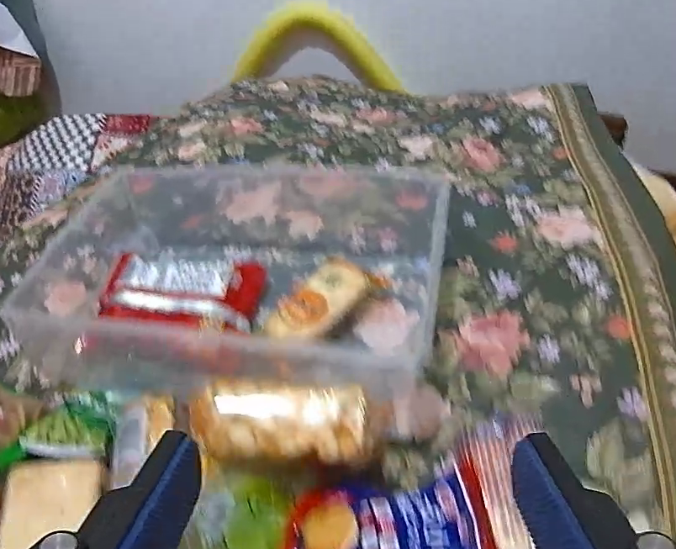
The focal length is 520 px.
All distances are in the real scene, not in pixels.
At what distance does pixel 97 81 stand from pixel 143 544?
1765mm

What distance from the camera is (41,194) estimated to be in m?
0.884

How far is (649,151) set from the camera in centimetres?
141.4

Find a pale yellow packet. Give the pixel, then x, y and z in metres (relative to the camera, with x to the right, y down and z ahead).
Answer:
(45, 504), at (-0.140, 0.106, 0.201)

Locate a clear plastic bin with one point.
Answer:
[235, 361]

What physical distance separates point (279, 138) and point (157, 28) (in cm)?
114.7

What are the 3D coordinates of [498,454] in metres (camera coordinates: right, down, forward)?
(0.073, 0.081, 0.219)

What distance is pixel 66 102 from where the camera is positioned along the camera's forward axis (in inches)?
61.62

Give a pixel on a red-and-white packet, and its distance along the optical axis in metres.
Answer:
(184,290), 0.331 metres

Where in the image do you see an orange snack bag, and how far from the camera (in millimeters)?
(285, 420), 201 millimeters

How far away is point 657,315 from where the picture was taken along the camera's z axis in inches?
11.60

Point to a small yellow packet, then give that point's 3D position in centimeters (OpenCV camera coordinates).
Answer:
[323,298], at (-0.9, 1.5, 31.6)

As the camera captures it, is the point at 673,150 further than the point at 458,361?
Yes

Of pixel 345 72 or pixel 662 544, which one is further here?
pixel 345 72

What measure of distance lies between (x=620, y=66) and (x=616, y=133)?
72.2 cm

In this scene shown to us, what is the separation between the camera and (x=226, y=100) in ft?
2.191

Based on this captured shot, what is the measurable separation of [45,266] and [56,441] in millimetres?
120

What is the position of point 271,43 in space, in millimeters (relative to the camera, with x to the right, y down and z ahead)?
(-190, -661, 1375)

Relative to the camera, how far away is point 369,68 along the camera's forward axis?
1.397m

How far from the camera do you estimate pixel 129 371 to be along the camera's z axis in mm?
275

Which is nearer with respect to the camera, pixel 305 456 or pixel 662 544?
pixel 662 544

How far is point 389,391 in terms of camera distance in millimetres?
236

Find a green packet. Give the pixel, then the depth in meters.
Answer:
(66, 433), 0.247 meters
